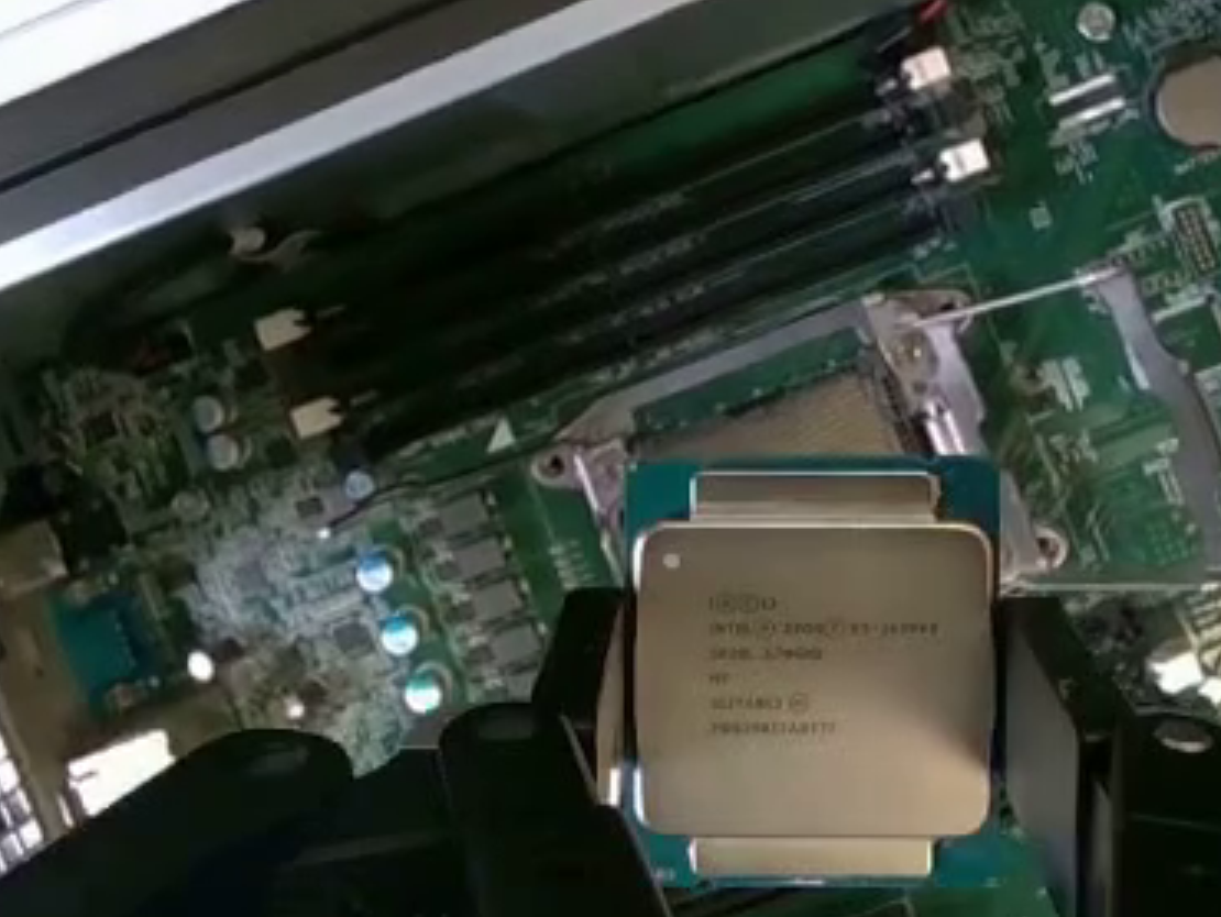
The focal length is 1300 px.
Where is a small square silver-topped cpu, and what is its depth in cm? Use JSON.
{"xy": [816, 658], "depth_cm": 14.2}
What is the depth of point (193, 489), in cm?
29.6
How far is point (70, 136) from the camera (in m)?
0.139
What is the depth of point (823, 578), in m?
0.143
